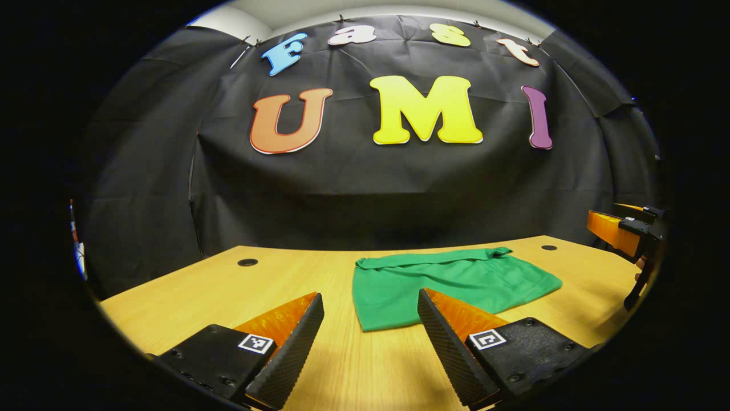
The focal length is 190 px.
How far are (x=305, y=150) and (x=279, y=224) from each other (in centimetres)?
27.4

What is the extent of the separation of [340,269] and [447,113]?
57.3 centimetres

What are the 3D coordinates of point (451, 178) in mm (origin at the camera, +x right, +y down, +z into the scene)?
(248, -98, 471)

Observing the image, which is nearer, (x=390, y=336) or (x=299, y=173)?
(x=390, y=336)

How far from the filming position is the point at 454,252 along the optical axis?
41.7 centimetres

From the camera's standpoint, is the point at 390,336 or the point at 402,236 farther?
the point at 402,236

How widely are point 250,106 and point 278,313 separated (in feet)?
2.599

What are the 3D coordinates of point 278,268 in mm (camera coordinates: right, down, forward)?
(-195, 153, 359)

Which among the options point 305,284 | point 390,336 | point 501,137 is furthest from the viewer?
point 501,137

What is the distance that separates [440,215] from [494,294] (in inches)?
12.17

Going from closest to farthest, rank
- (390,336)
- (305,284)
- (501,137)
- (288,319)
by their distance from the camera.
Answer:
(288,319) < (390,336) < (305,284) < (501,137)

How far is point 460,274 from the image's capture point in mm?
296

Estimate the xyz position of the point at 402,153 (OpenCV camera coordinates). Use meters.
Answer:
(0.109, -0.178, 0.488)

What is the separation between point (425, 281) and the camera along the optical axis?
29.2 centimetres

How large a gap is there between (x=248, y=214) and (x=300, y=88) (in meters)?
0.551

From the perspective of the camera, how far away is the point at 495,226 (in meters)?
0.475

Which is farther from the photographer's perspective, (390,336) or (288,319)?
(390,336)

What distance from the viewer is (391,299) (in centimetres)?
24.6

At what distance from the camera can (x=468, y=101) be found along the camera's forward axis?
42.1cm

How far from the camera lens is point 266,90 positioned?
511mm

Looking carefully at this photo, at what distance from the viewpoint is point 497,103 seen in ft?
1.286

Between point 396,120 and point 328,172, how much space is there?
0.273 m

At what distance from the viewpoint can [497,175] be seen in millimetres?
452
